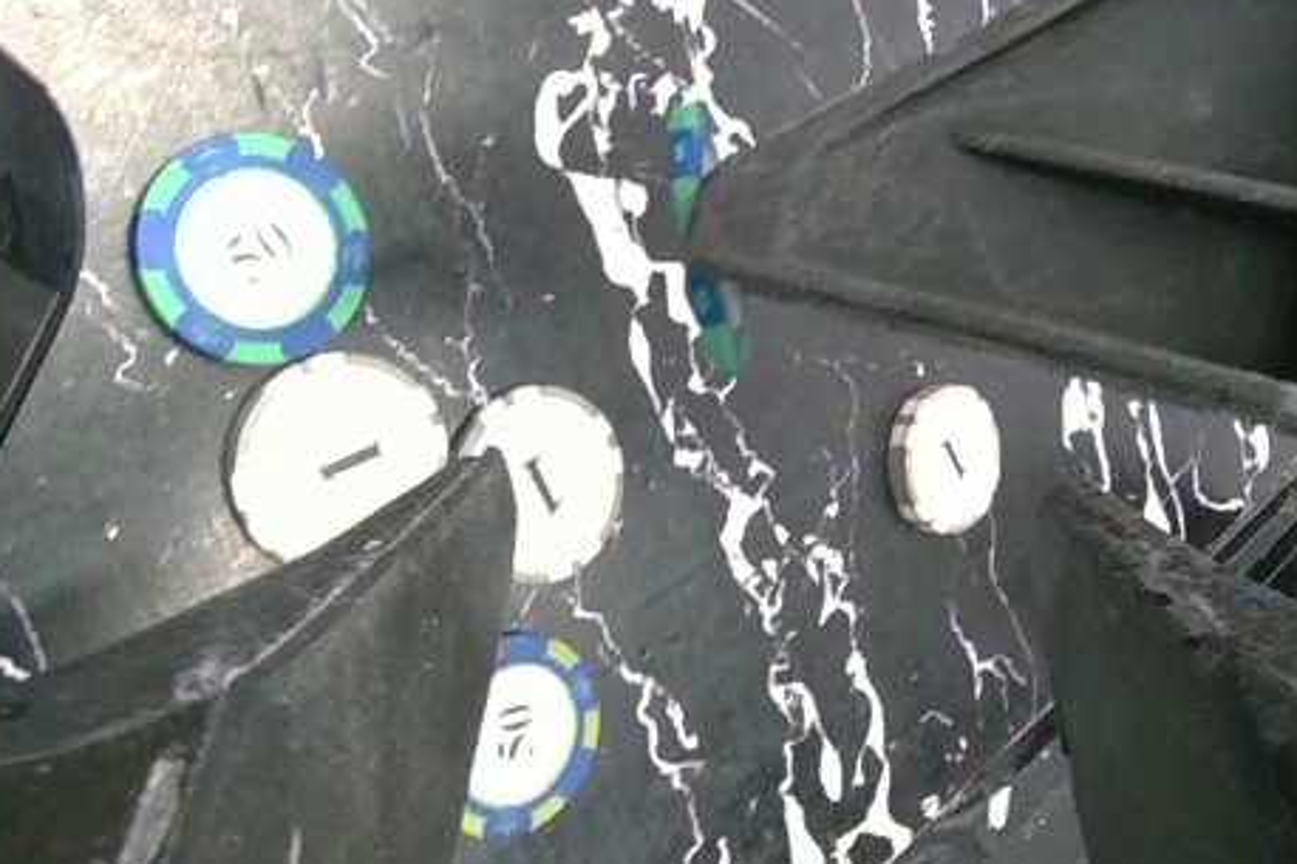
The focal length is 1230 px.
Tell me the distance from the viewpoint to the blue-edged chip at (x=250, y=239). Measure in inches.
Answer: 8.2
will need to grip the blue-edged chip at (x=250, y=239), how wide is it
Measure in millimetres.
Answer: 39
